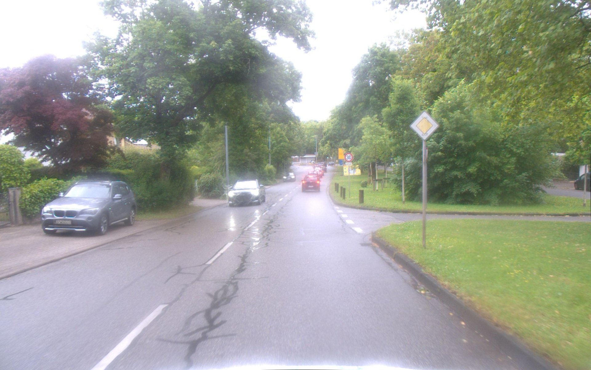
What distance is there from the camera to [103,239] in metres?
14.1

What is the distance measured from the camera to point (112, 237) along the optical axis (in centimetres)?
1429

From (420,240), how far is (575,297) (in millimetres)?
5243

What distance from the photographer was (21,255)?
11218 mm

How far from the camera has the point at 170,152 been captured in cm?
2180

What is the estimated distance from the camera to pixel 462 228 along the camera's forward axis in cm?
1347

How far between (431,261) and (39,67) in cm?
1821

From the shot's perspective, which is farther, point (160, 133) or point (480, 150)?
point (480, 150)

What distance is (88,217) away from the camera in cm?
1454

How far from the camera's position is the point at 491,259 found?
822 cm

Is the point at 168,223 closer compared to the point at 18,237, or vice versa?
the point at 18,237

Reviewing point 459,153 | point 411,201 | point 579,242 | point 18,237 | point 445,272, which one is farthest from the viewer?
point 459,153

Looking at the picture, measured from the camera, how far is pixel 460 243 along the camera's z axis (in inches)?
402

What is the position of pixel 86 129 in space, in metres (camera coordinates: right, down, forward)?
(-8.79, -2.03, 20.36)

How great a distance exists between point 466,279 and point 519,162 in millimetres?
24470

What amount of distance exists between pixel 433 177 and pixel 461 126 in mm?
3327

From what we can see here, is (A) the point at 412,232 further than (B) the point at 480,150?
No

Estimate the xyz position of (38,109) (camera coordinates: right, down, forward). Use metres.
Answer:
(-10.63, -2.81, 20.22)

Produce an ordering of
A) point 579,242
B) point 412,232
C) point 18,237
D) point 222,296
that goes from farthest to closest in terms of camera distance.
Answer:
point 18,237 → point 412,232 → point 579,242 → point 222,296

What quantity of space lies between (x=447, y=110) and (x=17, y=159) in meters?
23.5

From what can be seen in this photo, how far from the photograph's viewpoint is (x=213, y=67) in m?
20.5

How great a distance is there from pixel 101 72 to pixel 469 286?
70.4ft

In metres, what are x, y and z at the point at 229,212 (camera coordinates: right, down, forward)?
(-3.32, 1.37, 23.32)
